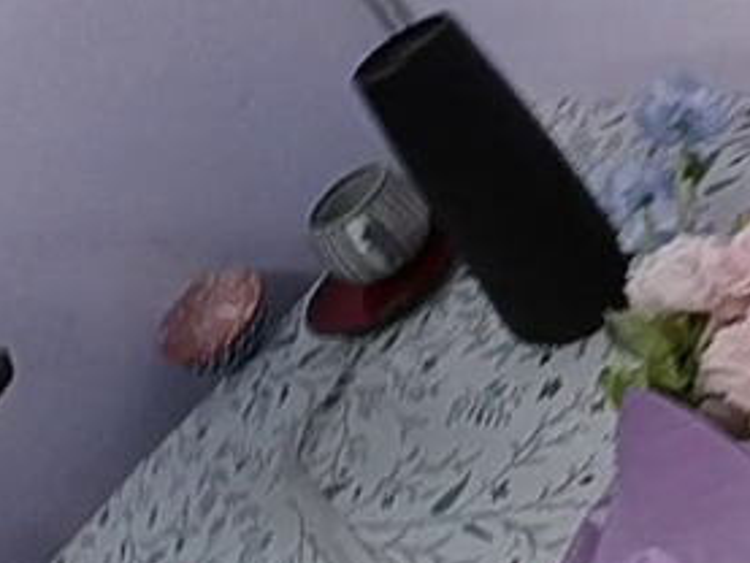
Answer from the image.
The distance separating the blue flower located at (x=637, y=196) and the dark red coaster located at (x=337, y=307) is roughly 347 mm.
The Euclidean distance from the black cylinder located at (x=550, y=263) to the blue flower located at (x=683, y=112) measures 122 mm.
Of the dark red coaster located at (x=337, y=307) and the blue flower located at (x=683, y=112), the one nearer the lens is the blue flower.
